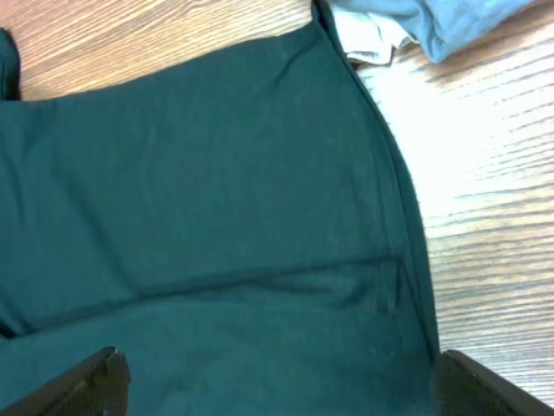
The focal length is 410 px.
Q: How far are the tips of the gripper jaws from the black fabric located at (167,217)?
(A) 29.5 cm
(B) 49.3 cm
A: (A) 29.5 cm
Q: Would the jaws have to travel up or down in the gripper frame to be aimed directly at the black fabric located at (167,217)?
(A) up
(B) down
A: (B) down
